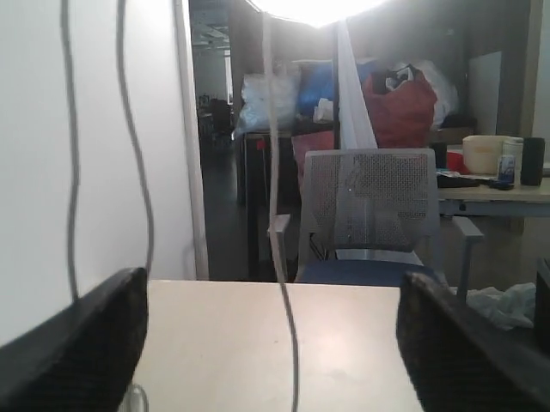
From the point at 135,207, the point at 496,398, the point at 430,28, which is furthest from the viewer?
the point at 430,28

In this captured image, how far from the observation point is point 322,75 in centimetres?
357.9

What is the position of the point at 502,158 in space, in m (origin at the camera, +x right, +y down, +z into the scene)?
(0.882, -0.109, 1.646)

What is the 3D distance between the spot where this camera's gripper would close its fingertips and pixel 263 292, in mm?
695

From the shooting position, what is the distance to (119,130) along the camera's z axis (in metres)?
0.995

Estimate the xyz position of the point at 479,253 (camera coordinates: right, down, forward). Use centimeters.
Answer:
(132.7, 43.3, 275.5)

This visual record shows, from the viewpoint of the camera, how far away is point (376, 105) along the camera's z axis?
11.027ft

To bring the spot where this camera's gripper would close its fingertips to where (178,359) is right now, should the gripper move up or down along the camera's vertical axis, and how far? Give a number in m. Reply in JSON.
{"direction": "down", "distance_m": 0.215}

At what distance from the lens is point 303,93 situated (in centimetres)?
363.1

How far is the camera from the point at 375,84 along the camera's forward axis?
3454 mm

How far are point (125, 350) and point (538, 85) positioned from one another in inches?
136.88

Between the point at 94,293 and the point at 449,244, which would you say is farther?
the point at 449,244

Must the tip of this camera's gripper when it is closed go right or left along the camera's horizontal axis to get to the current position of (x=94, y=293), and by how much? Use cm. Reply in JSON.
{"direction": "left", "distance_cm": 4.3}

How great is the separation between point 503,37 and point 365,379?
133.80 inches

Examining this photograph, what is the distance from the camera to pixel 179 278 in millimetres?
1321

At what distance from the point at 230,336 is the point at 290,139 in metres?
2.928

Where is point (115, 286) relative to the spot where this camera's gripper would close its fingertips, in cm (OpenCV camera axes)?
(-3.9, -0.8, -1.9)

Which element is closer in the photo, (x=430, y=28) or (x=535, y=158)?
(x=535, y=158)

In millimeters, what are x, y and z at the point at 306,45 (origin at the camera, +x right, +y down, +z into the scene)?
(290, -1255, 3753)

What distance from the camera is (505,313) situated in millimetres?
1977

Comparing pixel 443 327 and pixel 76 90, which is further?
pixel 76 90

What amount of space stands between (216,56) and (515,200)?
3.319 meters

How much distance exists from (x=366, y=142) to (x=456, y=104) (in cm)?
184.6

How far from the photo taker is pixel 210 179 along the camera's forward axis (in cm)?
422.3

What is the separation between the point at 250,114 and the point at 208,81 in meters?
0.763

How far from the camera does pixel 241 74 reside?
4.001 meters

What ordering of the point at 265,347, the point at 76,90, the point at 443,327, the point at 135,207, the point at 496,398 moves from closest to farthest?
1. the point at 496,398
2. the point at 443,327
3. the point at 265,347
4. the point at 76,90
5. the point at 135,207
